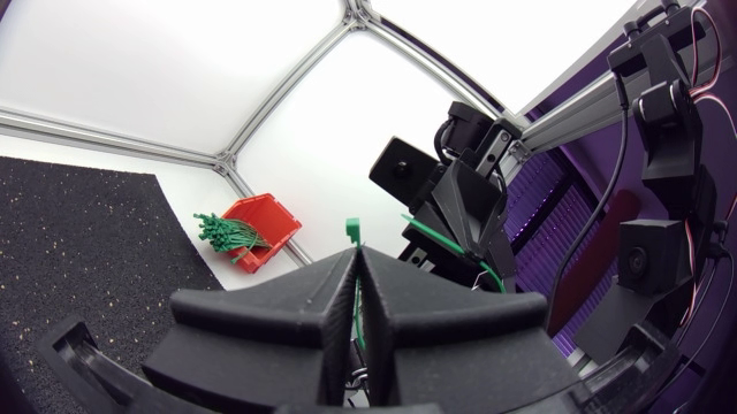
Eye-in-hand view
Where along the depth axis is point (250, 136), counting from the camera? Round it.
approx. 89 centimetres
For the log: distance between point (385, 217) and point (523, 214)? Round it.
approx. 216 centimetres
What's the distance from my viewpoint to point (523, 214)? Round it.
approx. 225 centimetres
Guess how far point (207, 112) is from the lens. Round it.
approx. 69 centimetres
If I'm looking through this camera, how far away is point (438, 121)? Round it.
approx. 77 centimetres
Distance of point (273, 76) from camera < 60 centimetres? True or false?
false
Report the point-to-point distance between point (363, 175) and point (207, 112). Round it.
approx. 53 centimetres
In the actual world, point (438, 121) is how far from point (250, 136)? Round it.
approx. 66 centimetres
